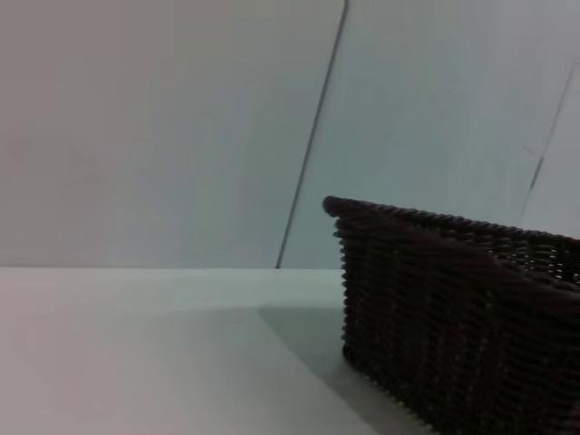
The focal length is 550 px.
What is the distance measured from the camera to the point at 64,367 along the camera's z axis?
0.36 metres

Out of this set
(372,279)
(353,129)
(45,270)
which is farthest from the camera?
(353,129)

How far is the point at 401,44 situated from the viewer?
58.5 centimetres

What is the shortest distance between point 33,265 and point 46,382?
178 millimetres

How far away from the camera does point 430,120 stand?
0.64 metres

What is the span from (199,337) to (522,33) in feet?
1.70

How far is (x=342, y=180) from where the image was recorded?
0.62 m

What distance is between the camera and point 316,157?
589mm

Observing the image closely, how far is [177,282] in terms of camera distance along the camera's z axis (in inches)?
21.01

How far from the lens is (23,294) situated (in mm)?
439

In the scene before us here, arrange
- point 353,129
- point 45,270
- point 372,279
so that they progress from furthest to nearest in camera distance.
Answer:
point 353,129 > point 45,270 > point 372,279

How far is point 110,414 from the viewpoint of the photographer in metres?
0.32

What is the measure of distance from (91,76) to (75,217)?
0.403 ft

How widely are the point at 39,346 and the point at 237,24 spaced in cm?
31.2

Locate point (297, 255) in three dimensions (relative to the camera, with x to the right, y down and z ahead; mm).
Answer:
(16, 40, 631)

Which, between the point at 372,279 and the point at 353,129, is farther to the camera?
the point at 353,129

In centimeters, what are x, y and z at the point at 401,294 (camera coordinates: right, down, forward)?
(8.1, 5.2, 38.1)

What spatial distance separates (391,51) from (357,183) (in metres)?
0.15

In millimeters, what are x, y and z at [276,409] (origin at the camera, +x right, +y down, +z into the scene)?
(-5, 125, 367)

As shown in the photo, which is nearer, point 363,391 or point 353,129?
point 363,391

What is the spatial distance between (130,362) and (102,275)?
5.93 inches

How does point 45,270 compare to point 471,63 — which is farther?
point 471,63

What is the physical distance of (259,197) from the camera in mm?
574
